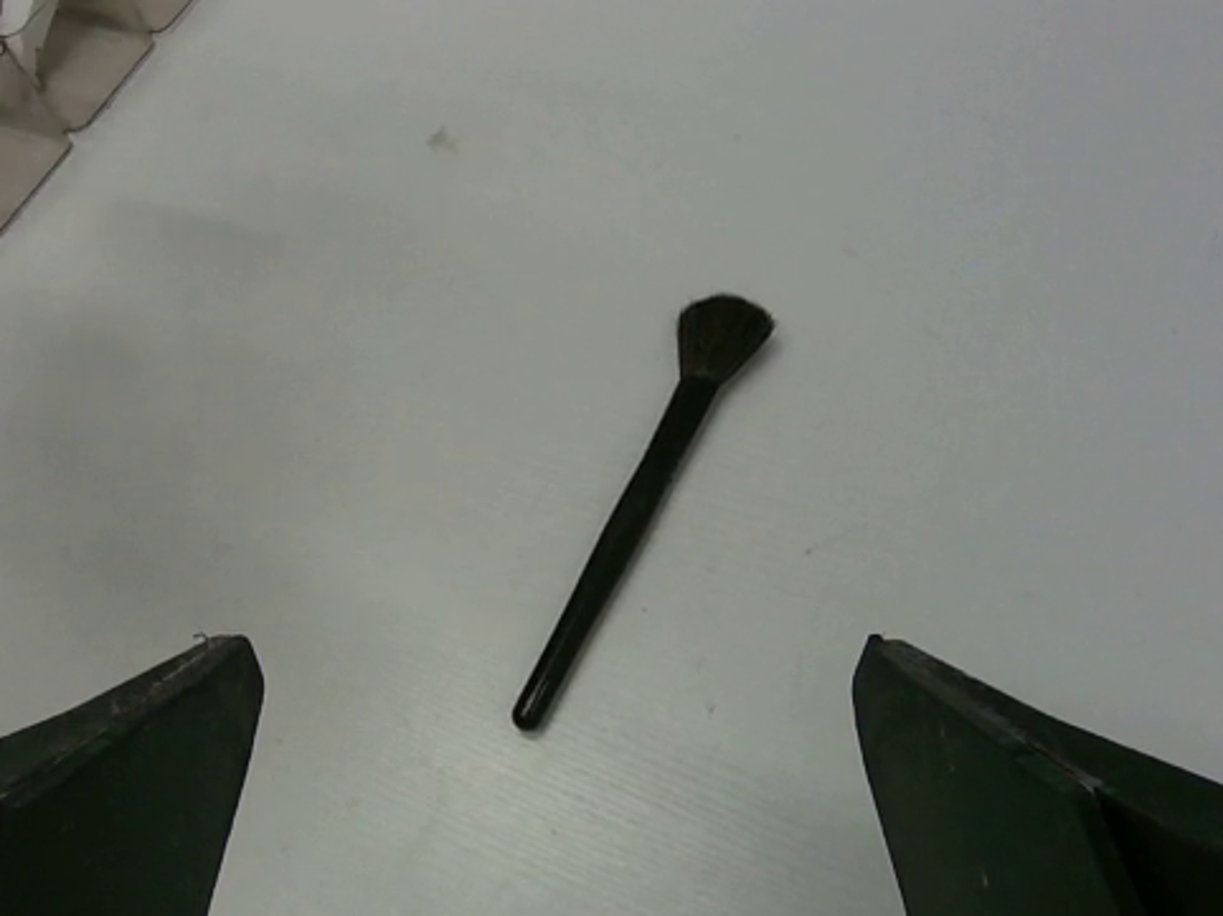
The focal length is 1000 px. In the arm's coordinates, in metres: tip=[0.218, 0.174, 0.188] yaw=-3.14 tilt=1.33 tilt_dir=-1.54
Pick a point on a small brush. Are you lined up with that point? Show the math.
Small brush: pixel (724, 331)
Spot straight below the gripper: (635, 858)
Offset right in the picture ~ 0.043 m
Offset up in the picture ~ 0.196 m
Picture right, in the arm's axes = (cos(yaw), sin(yaw)) = (cos(-3.14), sin(-3.14)) = (-1.000, -0.002)
Picture up, in the arm's axes = (-sin(yaw), cos(yaw)) = (0.002, -1.000)
Move = offset right * picture right + offset up * picture up = 0.043 * (-1.000, -0.002) + 0.196 * (0.002, -1.000) = (-0.043, -0.196) m
Target = tip + move = (0.218, 0.174) + (-0.043, -0.196) = (0.175, -0.022) m
Length of the move = sqrt((-0.043)**2 + (-0.196)**2) = 0.201 m
Lined up (within 0.02 m)? 0.201 >= 0.02, so no
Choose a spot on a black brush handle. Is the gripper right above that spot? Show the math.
Black brush handle: pixel (696, 394)
Spot straight below the gripper: (635, 858)
Offset right in the picture ~ 0.030 m
Offset up in the picture ~ 0.169 m
Picture right, in the arm's axes = (cos(yaw), sin(yaw)) = (cos(-3.14), sin(-3.14)) = (-1.000, -0.002)
Picture up, in the arm's axes = (-sin(yaw), cos(yaw)) = (0.002, -1.000)
Move = offset right * picture right + offset up * picture up = 0.030 * (-1.000, -0.002) + 0.169 * (0.002, -1.000) = (-0.030, -0.169) m
Target = tip + move = (0.218, 0.174) + (-0.030, -0.169) = (0.188, 0.005) m
Length of the move = sqrt((-0.030)**2 + (-0.169)**2) = 0.172 m
Lined up (within 0.02 m)? 0.172 >= 0.02, so no
